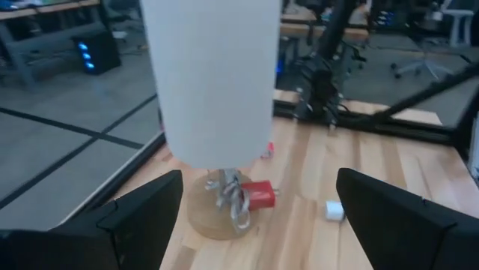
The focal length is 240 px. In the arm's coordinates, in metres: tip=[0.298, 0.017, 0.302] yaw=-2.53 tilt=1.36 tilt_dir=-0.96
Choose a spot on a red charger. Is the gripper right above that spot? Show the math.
Red charger: pixel (260, 190)
Where the gripper would land: below the image
Gap right in the image ≈ 0.022 m
Gap up in the image ≈ 0.241 m
Image right, in the arm's axes = (cos(yaw), sin(yaw)) = (cos(-2.53), sin(-2.53)) = (-0.819, -0.574)
Image up, in the arm's axes = (-sin(yaw), cos(yaw)) = (0.574, -0.819)
Move = gap right · image right + gap up · image up = 0.022 · (-0.819, -0.574) + 0.241 · (0.574, -0.819) = (0.120, -0.210) m
Goal = tip + move = (0.298, 0.017) + (0.120, -0.210) = (0.418, -0.193) m
Distance to move = √(0.120² + (-0.210)²) = 0.242 m
Lined up (within 0.02 m)? 0.242 ≥ 0.02, so no
